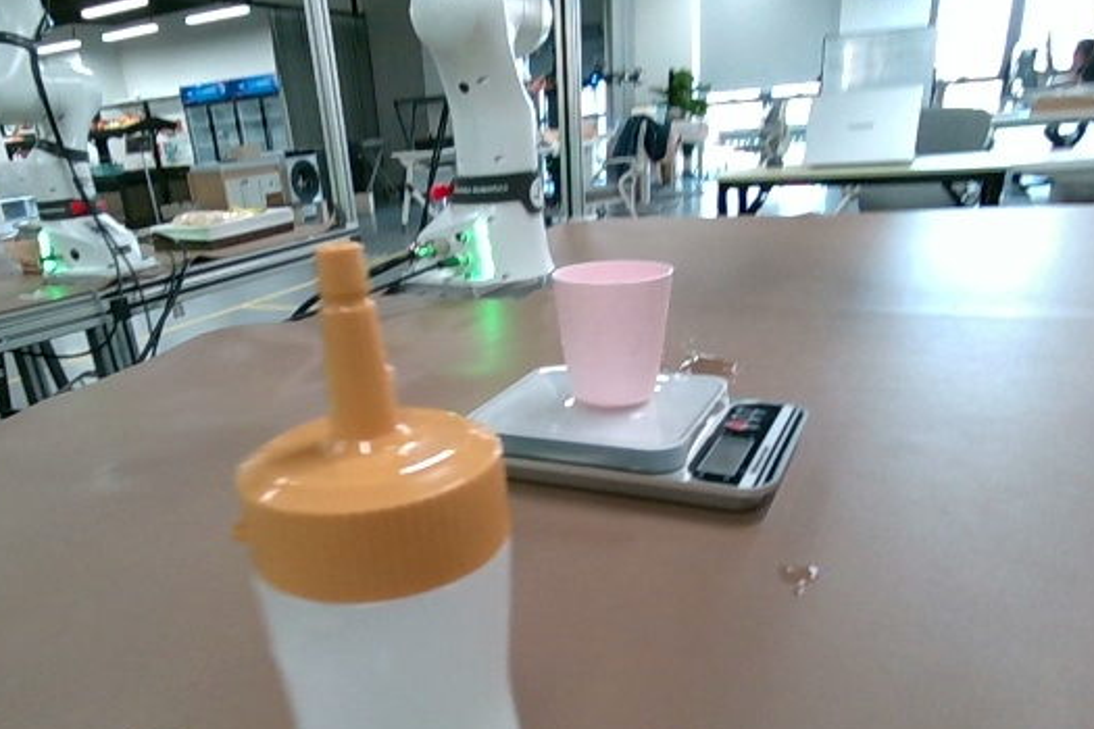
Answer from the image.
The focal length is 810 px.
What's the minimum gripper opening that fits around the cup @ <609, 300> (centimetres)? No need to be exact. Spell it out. six centimetres
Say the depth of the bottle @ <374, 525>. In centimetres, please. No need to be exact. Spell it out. thirteen centimetres
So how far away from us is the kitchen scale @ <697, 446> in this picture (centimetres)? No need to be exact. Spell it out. forty-nine centimetres
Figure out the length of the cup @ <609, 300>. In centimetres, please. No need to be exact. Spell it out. ten centimetres
